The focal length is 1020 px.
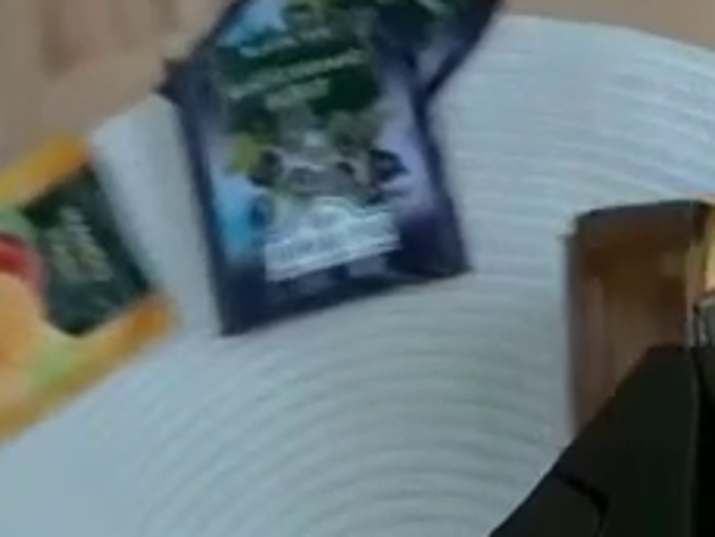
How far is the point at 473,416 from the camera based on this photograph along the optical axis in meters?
0.25

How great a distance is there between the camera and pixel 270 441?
0.27m

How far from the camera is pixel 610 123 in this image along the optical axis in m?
0.26

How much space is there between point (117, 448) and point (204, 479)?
0.03 meters

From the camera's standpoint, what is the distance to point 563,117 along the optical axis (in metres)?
0.26

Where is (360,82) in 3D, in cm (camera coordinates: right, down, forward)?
(0.2, -5.0, 27.7)

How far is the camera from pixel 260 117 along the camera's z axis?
0.28 metres

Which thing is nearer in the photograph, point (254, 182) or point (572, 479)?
point (572, 479)

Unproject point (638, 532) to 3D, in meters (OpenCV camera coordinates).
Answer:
(0.018, 0.017, 0.064)

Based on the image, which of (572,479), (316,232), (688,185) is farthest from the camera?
(316,232)

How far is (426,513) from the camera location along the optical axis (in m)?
0.25

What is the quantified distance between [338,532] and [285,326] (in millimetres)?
54

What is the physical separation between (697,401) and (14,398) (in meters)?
0.24

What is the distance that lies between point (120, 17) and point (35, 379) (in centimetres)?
10.8

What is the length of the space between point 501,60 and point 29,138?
14.0cm

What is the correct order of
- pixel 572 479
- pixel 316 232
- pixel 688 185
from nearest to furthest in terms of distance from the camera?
pixel 572 479 → pixel 688 185 → pixel 316 232

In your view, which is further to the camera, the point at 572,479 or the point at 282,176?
the point at 282,176

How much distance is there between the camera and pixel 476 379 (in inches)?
10.02

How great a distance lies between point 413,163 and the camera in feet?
0.89

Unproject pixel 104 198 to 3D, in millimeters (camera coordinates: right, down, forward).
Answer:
(-66, -20, 302)

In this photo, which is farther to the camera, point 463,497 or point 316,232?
point 316,232

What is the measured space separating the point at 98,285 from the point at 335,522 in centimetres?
9.2

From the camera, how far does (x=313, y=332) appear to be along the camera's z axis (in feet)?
0.90
